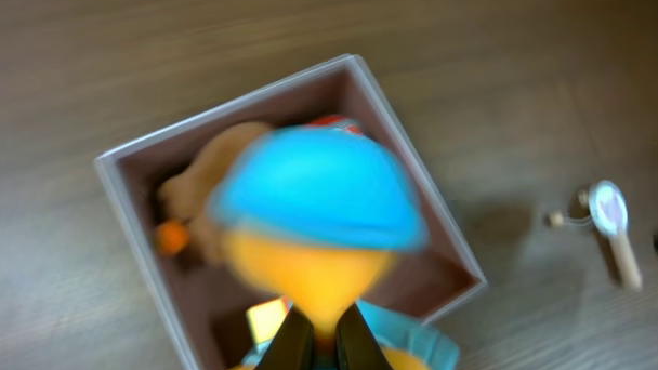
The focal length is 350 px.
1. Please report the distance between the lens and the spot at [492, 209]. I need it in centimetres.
Looking through the camera, the spot at [492, 209] is about 34.4 centimetres away.
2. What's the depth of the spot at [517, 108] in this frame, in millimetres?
Looking through the camera, the spot at [517, 108] is about 377 millimetres away.
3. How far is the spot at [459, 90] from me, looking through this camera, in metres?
From where the picture was taken, the spot at [459, 90] is about 0.374 metres away.
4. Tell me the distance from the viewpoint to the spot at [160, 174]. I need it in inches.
The z-distance from the camera to the spot at [160, 174] is 10.6 inches.
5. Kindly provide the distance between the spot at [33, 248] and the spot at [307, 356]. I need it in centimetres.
The estimated distance from the spot at [307, 356] to the spot at [33, 248] is 32.6 centimetres.
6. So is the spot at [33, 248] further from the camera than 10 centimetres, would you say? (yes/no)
Yes
